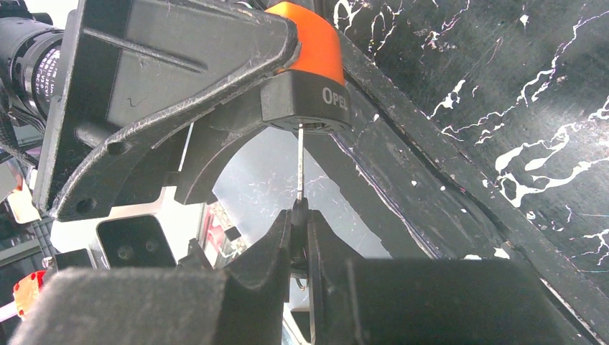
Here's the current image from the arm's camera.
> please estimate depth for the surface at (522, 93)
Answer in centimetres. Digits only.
21.6
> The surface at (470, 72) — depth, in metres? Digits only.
0.236
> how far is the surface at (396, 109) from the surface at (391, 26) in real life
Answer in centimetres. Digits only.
7.4
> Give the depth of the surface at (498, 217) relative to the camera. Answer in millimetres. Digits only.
266
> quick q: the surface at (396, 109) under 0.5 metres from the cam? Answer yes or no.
yes
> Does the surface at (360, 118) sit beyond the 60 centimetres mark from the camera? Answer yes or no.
no
